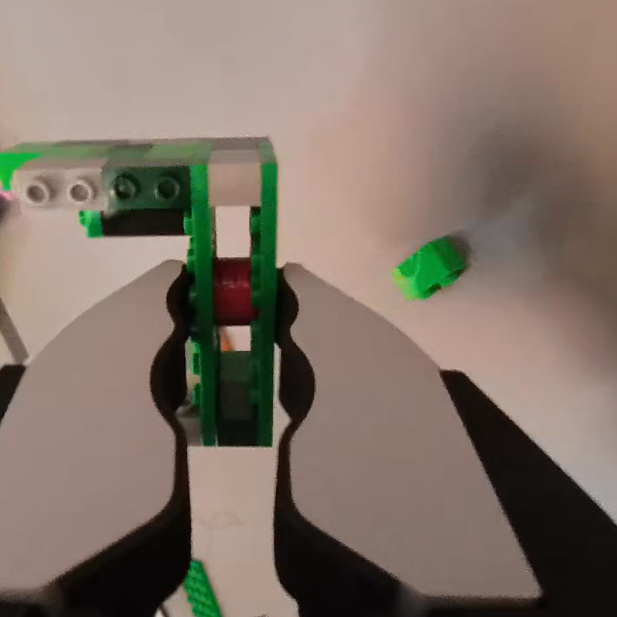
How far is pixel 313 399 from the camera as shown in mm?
89

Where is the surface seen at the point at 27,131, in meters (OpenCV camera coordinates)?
(-0.171, -0.108, 0.330)

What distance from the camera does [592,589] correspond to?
0.07 m

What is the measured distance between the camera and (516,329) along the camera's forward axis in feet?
0.51

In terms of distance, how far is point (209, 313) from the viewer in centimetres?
11.7

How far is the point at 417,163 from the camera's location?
0.16m

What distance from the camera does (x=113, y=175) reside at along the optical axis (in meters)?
0.10

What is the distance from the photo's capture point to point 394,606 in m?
0.07

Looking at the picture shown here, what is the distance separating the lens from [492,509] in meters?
0.08

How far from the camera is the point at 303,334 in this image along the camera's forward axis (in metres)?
0.10

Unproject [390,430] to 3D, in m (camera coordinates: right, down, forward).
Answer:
(0.011, 0.017, 0.086)
